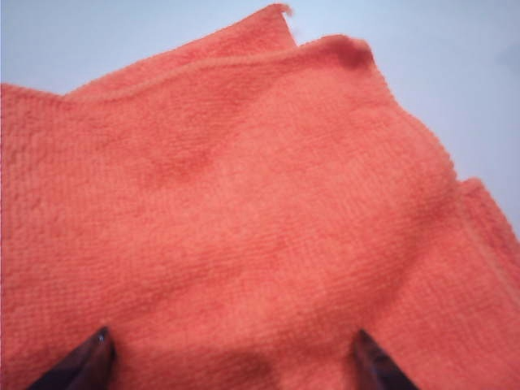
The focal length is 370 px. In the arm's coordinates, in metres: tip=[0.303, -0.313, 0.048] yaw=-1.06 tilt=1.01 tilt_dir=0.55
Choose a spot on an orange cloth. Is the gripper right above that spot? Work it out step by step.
Orange cloth: pixel (239, 210)
Spot straight below the gripper: (230, 343)
Offset right in the picture ~ -0.001 m
Offset up in the picture ~ 0.039 m
Picture right, in the arm's axes = (cos(yaw), sin(yaw)) = (cos(-1.06), sin(-1.06)) = (0.489, -0.872)
Picture up, in the arm's axes = (-sin(yaw), cos(yaw)) = (0.872, 0.489)
Move = offset right * picture right + offset up * picture up = -0.001 * (0.489, -0.872) + 0.039 * (0.872, 0.489) = (0.034, 0.020) m
Target = tip + move = (0.303, -0.313) + (0.034, 0.020) = (0.337, -0.293) m
Distance to move = sqrt(0.034**2 + 0.020**2) = 0.039 m
Lined up (within 0.02 m)? 0.039 >= 0.02, so no
